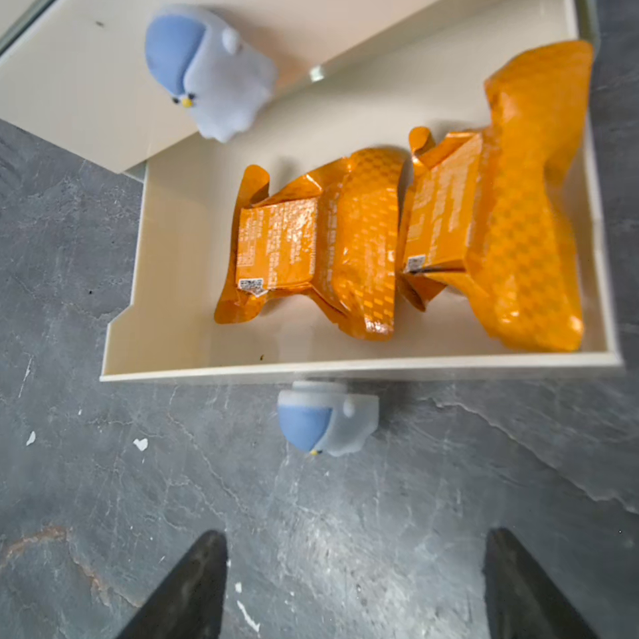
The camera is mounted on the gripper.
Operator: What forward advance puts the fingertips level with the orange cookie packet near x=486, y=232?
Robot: The orange cookie packet near x=486, y=232 is 3.8 cm ahead.
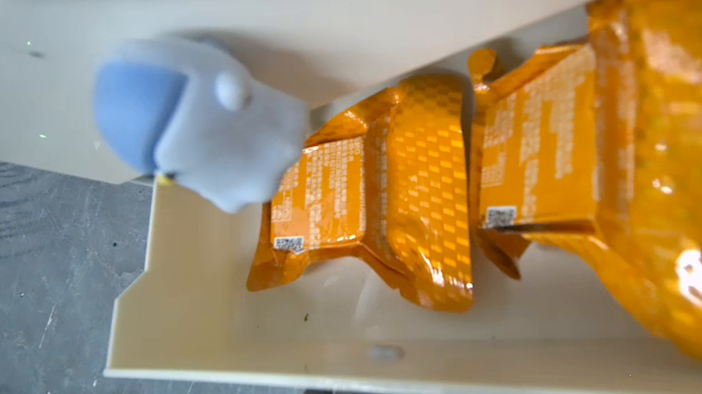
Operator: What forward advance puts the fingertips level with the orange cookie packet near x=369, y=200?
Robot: The orange cookie packet near x=369, y=200 is 3.0 cm ahead.
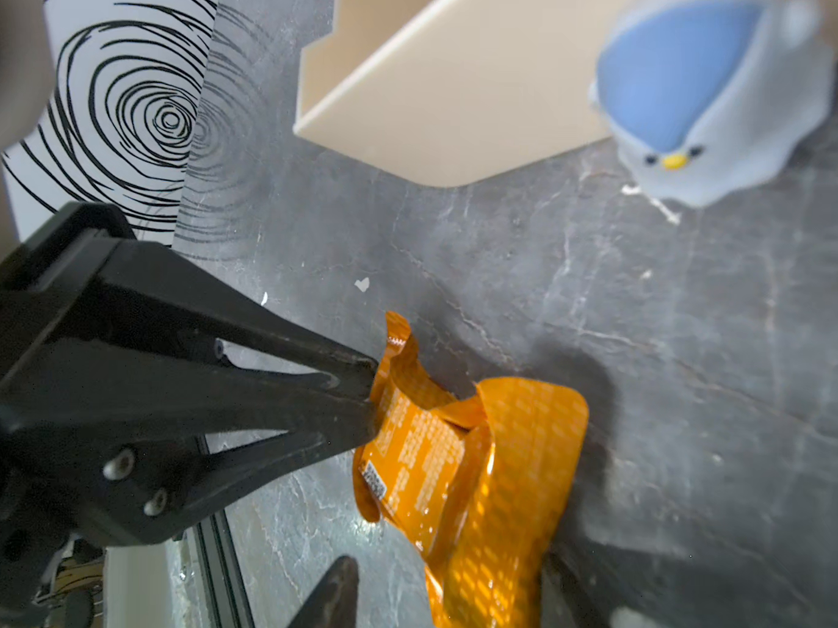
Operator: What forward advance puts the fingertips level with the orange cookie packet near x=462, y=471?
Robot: The orange cookie packet near x=462, y=471 is 1.0 cm ahead.
